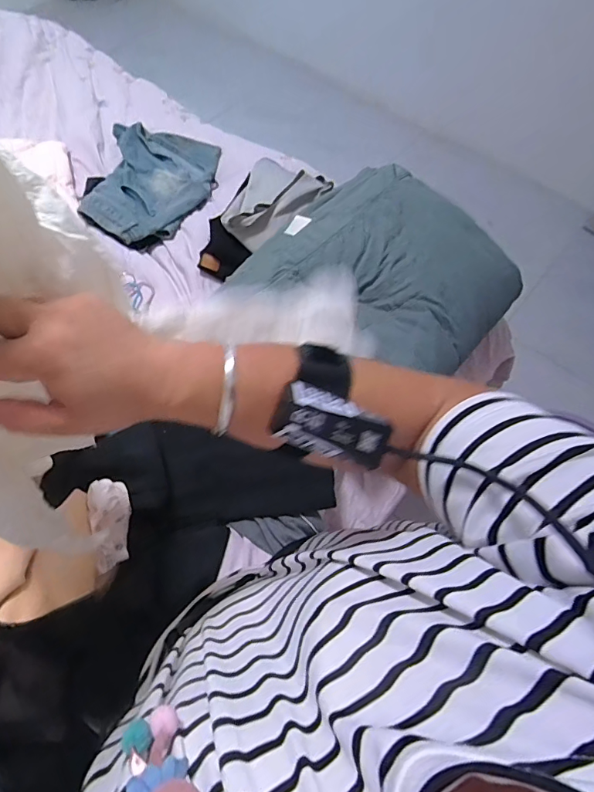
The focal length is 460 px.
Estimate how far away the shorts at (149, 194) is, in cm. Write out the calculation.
Edge pixels: (175, 134), (125, 246)
Physical size ≈ 29.3 cm
Size in pixels = √((175 - 125)² + (246 - 134)²) = 123 px
Distance from the camera = focal length × physical size / size in pixels = 460 × 29.3 / 123 = 109.6 cm
